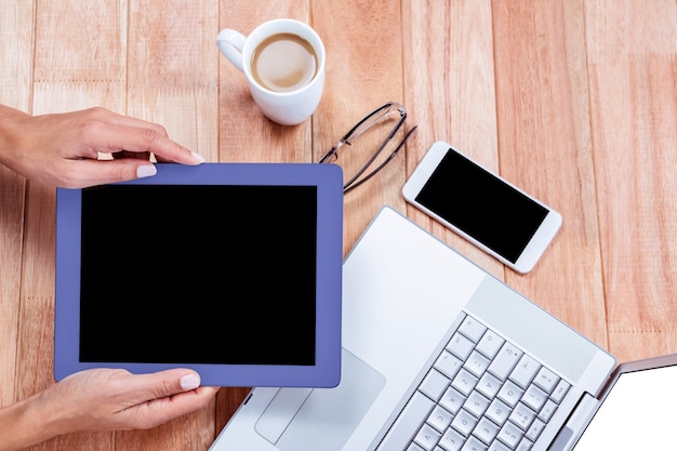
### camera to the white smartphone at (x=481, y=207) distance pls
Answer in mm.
905 mm

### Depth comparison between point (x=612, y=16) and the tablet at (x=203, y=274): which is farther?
point (x=612, y=16)

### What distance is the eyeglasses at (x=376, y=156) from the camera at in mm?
920 mm

